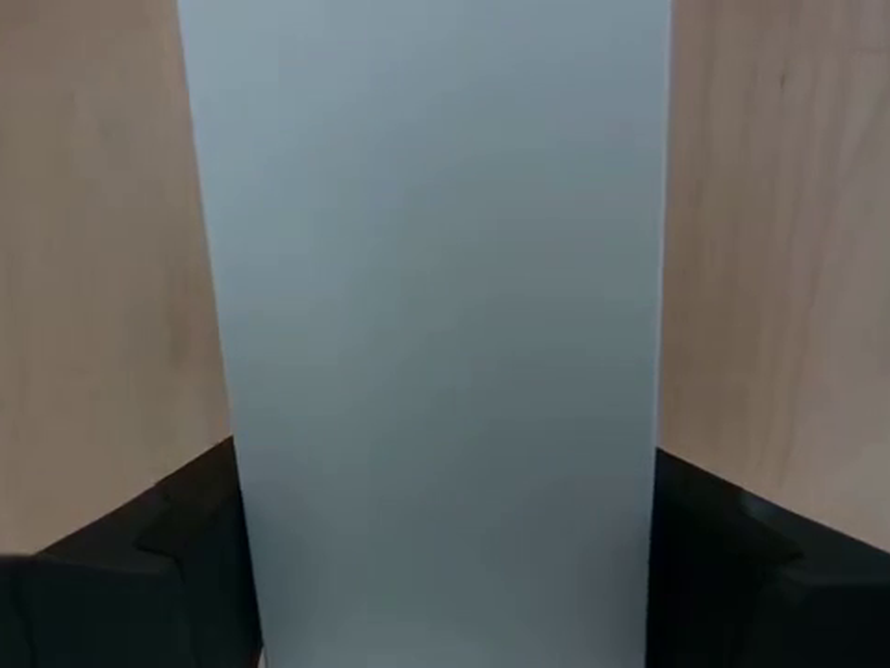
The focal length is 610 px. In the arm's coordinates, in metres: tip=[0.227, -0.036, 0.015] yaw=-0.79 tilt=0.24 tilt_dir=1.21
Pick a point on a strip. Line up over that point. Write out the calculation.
Strip: pixel (421, 318)
Going straight down, the gripper lands at: (430, 439)
Error right in the image ≈ -0.001 m
Error up in the image ≈ 0.026 m
Image right, in the arm's axes = (cos(yaw), sin(yaw)) = (cos(-0.79), sin(-0.79)) = (0.704, -0.710)
Image up, in the arm's axes = (-sin(yaw), cos(yaw)) = (0.710, 0.704)
Move = error right · image right + error up · image up = -0.001 · (0.704, -0.710) + 0.026 · (0.710, 0.704) = (0.018, 0.019) m
Target = tip + move = (0.227, -0.036) + (0.018, 0.019) = (0.245, -0.017) m
Distance to move = √(0.018² + 0.019²) = 0.026 m
Lined up before moving (within 0.02 m)? 0.026 ≥ 0.02, so no
